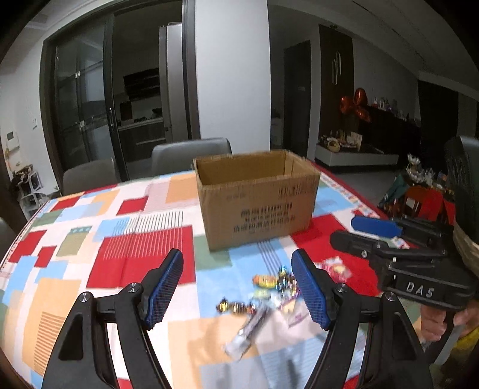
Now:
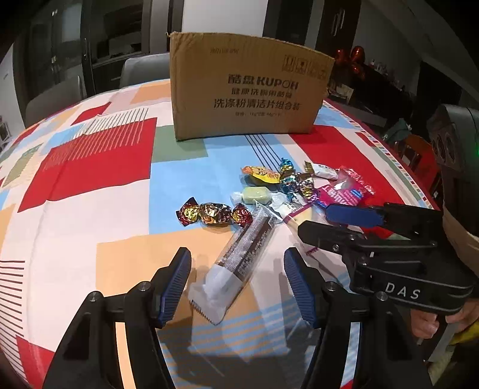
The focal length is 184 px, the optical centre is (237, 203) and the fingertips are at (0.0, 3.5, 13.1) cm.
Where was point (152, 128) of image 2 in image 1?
[190, 237]
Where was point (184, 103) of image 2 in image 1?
[213, 230]
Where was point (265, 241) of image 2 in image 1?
[264, 322]
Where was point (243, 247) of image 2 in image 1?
[251, 325]
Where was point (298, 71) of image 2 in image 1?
[291, 194]
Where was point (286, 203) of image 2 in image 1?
[279, 297]
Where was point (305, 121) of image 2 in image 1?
[302, 223]
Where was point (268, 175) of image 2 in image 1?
[269, 282]
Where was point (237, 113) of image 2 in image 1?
[250, 232]
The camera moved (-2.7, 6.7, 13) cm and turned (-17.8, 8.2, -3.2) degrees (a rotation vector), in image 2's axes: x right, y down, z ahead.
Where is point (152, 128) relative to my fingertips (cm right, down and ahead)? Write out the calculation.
Same point in image 1: (190, 237)
Lens distortion: too large to triangulate
Depth ≈ 26.0 cm
Right of the camera ≈ -13.8 cm
Down from the camera ≈ -12.2 cm
From the fingertips = (right, down, depth) − fingertips = (-13.8, -12.2, 26.0) − (0.0, 3.5, 13.1) = (-13.8, -15.7, 12.9) cm
Between the fingers? no
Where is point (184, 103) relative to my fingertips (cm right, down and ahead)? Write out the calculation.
Same point in image 1: (213, 230)
Lens distortion: too large to triangulate
Depth ≈ 19.5 cm
Right of the camera ≈ -6.4 cm
Down from the camera ≈ -12.2 cm
From the fingertips = (right, down, depth) − fingertips = (-6.4, -12.2, 19.5) − (0.0, 3.5, 13.1) = (-6.4, -15.7, 6.4) cm
Between the fingers? no
